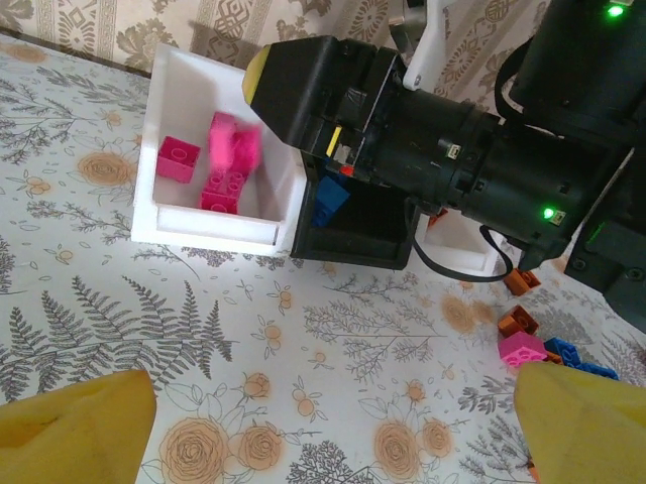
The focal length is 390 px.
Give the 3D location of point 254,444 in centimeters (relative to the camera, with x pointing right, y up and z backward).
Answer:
(-4.6, -13.0, -25.1)

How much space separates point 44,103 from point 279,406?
331 millimetres

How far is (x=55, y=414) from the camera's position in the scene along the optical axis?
2.77 inches

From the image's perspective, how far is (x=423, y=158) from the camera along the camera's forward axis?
207 mm

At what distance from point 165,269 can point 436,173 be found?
0.211 metres

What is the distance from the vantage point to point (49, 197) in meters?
0.293

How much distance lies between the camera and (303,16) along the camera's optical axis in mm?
428

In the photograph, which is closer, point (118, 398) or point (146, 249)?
point (118, 398)

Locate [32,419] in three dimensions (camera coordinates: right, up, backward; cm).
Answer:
(-5.3, -3.2, -7.1)

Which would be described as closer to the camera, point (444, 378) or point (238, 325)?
point (238, 325)

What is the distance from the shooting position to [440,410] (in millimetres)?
333

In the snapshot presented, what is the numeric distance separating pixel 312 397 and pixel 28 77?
37.9 centimetres

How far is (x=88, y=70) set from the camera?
39.7 centimetres

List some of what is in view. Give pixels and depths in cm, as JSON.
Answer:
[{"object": "table", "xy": [101, 303], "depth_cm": 26.3}, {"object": "white bin", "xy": [217, 230], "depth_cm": 29.7}, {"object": "blue brick", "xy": [328, 199], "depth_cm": 38.3}, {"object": "black bin", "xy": [353, 247], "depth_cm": 35.2}]

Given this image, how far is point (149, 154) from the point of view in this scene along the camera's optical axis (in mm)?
263

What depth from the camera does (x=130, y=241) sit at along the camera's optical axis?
30.0 cm

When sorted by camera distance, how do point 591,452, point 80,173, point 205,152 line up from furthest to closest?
point 205,152 → point 80,173 → point 591,452

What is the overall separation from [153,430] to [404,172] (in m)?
0.209
